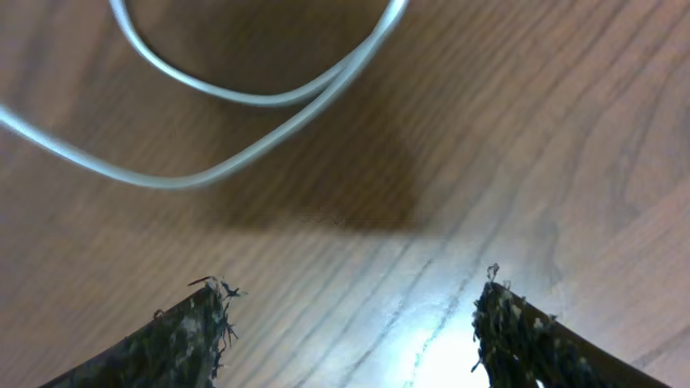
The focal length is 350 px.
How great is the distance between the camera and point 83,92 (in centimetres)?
13.8

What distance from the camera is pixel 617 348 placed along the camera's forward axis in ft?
0.444

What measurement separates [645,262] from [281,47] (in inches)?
6.33

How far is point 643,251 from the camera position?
0.433 ft

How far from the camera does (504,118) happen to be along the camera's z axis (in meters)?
0.130

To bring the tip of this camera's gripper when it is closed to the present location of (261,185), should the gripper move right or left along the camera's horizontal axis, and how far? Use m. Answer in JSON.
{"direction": "left", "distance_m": 0.031}

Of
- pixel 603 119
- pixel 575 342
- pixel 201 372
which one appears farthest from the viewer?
pixel 603 119

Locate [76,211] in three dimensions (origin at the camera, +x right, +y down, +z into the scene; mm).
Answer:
(-109, 8, 142)

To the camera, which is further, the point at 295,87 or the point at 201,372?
the point at 295,87

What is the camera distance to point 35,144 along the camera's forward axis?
0.140 meters

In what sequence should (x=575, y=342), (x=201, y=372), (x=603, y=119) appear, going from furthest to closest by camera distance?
(x=603, y=119) > (x=201, y=372) > (x=575, y=342)

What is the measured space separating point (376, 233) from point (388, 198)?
14 millimetres

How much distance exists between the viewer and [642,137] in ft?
0.421

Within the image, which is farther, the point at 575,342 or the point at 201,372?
the point at 201,372

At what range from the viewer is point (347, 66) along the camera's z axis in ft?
0.431

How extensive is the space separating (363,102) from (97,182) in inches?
4.39

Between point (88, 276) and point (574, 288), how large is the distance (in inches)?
7.70

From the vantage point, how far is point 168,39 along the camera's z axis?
13.4 cm

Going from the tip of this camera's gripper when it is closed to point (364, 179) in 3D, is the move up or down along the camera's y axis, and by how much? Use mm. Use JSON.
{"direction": "up", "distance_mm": 40}

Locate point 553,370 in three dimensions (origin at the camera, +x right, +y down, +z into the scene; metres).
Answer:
(0.039, 0.033, 0.064)

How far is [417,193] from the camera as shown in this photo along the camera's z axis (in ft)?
0.440

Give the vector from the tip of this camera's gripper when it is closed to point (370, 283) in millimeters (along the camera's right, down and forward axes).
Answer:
(11, 1, 43)

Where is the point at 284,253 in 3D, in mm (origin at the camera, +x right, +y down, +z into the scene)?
(-23, 25, 139)

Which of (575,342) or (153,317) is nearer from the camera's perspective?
(575,342)

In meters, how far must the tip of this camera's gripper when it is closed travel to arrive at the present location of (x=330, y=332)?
0.051

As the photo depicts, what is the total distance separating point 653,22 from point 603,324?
0.114m
